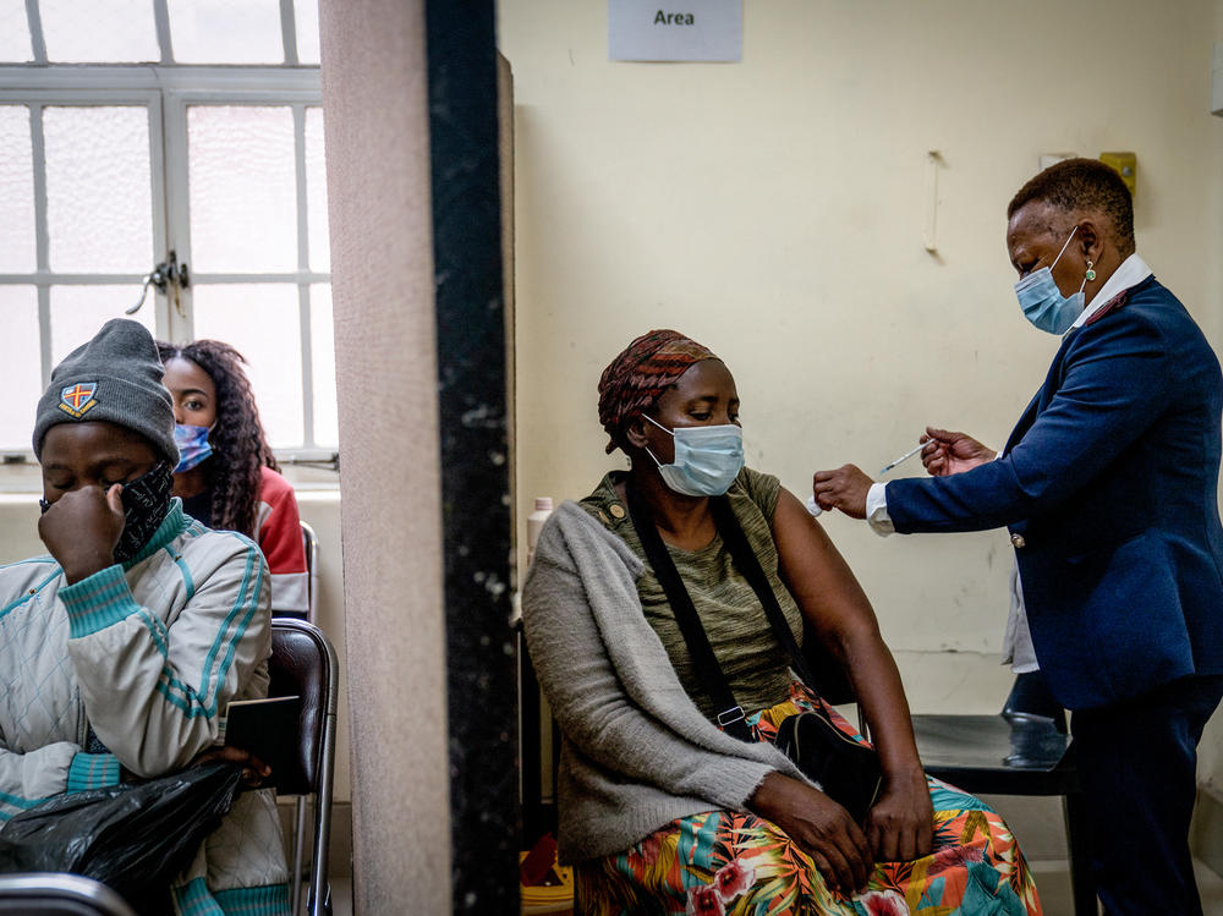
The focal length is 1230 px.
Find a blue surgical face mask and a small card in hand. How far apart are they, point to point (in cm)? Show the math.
Blue surgical face mask: pixel (1049, 299), depth ≈ 188.6 cm
Small card in hand: pixel (266, 733), depth ≈ 148.1 cm
Gap in the image plane ≈ 122.8 cm
Depth gap = 188.6 - 148.1 = 40.5 cm
Straight-line distance = √(gap in the image plane² + depth gap²) = √(122.8² + 40.5²) = 129.3 cm
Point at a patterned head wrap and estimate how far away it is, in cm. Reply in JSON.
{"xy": [643, 377], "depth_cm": 181.9}
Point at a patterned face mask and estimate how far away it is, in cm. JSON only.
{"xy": [143, 509], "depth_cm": 147.2}
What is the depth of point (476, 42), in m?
0.83
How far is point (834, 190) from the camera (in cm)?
256.1
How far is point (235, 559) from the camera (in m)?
1.52
